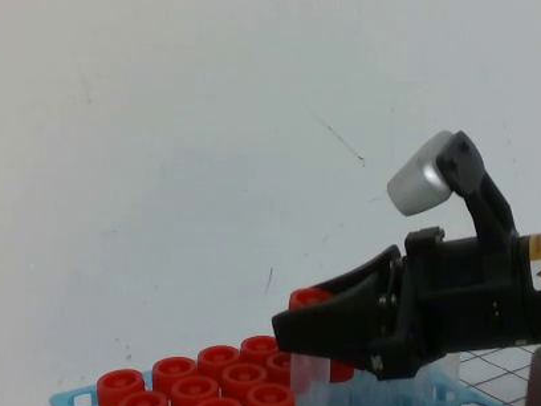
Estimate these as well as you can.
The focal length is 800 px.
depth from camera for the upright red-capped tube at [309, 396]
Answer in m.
Around 0.505 m
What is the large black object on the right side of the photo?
It is a robotic gripper.
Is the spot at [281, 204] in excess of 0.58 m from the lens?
Yes
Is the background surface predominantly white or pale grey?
Yes, it is.
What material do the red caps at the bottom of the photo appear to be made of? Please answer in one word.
Plastic
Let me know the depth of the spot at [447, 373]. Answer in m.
Around 0.605 m
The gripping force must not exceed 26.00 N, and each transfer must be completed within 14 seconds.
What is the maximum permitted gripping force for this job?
26.00 N
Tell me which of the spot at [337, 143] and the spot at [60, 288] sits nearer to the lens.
The spot at [60, 288]
